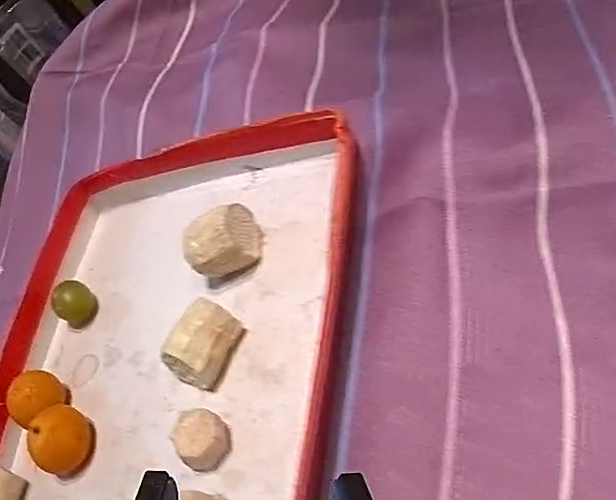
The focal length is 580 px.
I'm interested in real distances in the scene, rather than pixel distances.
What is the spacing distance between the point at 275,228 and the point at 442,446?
14.9 centimetres

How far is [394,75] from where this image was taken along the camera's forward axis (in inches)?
13.29

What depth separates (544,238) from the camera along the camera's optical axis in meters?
0.232

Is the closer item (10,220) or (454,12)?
(454,12)

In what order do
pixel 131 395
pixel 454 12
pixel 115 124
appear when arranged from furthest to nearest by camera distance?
pixel 115 124 > pixel 454 12 > pixel 131 395

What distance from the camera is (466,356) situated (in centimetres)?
22.0

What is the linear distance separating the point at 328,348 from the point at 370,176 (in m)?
0.109

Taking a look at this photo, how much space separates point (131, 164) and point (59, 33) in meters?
0.322

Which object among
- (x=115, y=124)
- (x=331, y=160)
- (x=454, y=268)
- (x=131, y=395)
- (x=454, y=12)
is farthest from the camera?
(x=115, y=124)

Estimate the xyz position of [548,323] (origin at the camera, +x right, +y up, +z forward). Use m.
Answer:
(0.096, -0.026, 0.213)

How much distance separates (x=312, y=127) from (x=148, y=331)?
0.464 feet

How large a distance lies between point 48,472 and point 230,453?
101 millimetres

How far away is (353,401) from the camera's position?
0.742 feet

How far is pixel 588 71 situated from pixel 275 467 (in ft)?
0.839

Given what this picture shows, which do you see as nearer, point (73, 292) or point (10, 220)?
point (73, 292)

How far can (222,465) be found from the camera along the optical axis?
23.2 cm

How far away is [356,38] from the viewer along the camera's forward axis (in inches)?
14.71

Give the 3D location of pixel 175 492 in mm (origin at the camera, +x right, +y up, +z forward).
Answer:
(-26, -49, 107)

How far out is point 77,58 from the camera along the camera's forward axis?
1.461ft

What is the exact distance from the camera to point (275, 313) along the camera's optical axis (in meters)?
0.271

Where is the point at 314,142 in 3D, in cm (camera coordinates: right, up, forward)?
(0.4, 6.0, 31.6)

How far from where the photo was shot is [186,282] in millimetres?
308

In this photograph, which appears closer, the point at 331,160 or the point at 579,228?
the point at 579,228
